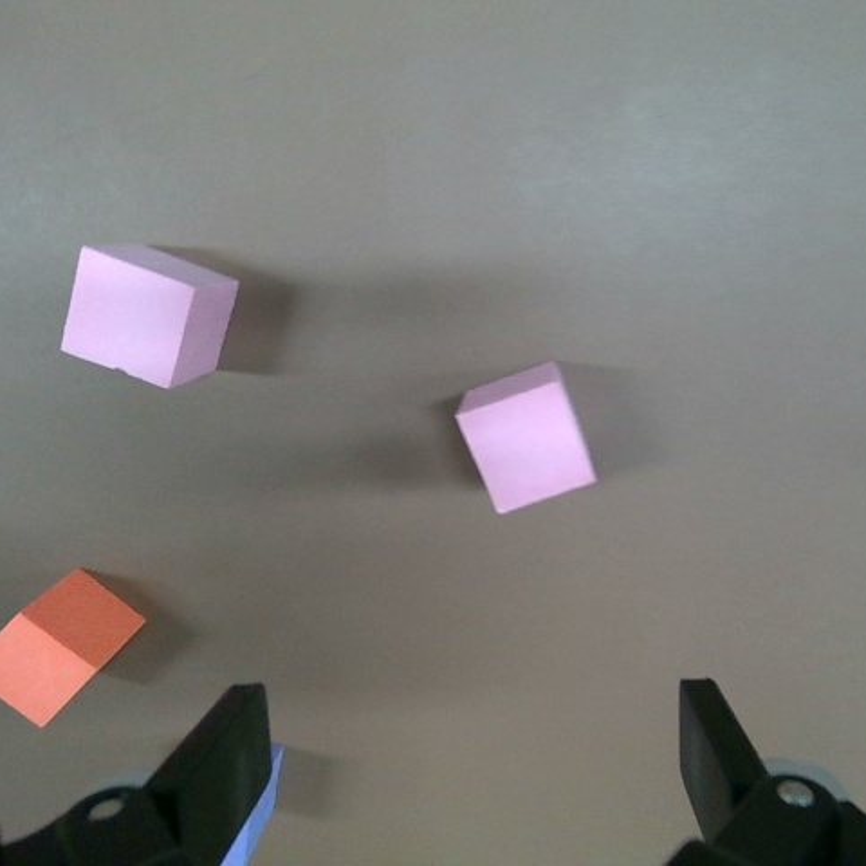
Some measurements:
Distance from the claw tips to the pink block at (150, 311) is estimated at 31 cm.
The left/right displacement of the orange block at (62, 639) relative to the tool tip is 28 cm left.
Along the tool axis, the orange block at (62, 639) sits beyond the tool tip by 27 cm.
